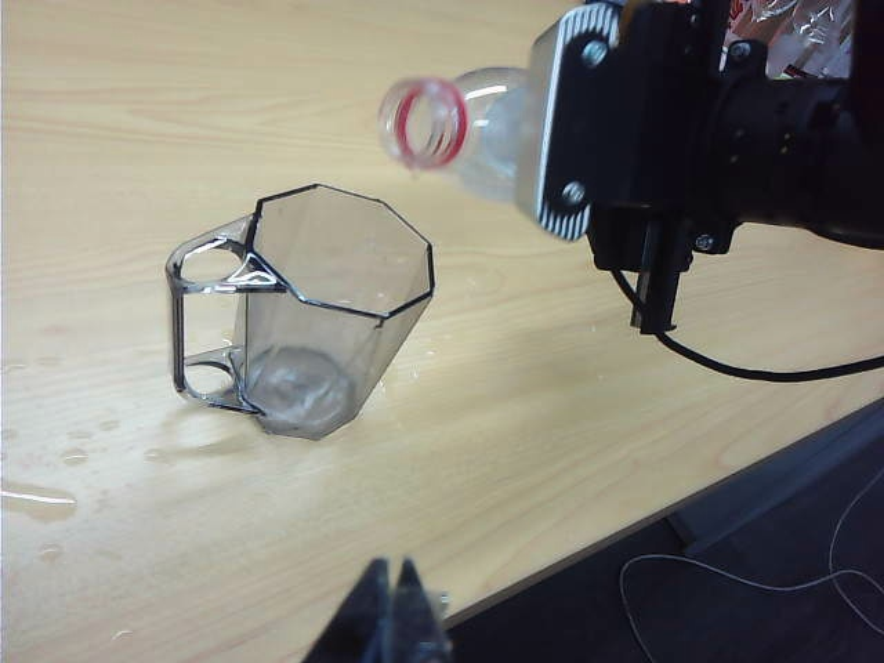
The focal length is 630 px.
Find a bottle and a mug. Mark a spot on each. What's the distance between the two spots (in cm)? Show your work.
Bottle: pixel (456, 127), depth ≈ 25.3 cm
Mug: pixel (333, 282), depth ≈ 31.5 cm
Difference in the image plane ≈ 8.4 cm
Depth difference = 31.5 - 25.3 = 6.2 cm
Total distance = √(difference in the image plane² + depth difference²) = √(8.4² + 6.2²) = 10.4 cm
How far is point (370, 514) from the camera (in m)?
0.307
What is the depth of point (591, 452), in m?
0.392
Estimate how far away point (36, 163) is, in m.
0.382
